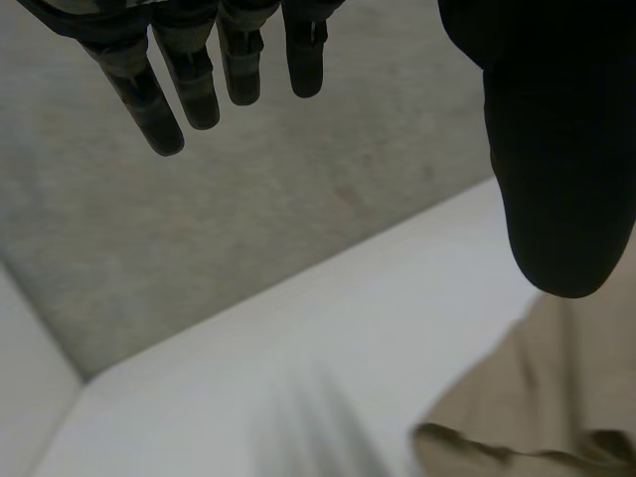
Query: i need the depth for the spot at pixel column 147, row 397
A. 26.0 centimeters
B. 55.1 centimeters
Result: B
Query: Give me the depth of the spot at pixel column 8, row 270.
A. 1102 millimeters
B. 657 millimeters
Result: B
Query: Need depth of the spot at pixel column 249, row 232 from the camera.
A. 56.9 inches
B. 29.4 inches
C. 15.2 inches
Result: B
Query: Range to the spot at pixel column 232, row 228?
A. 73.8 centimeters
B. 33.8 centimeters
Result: A
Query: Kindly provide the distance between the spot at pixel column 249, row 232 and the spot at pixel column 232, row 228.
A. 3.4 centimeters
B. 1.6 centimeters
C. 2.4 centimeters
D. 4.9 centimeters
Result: A
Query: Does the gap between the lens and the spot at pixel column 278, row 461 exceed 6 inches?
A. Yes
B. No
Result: A
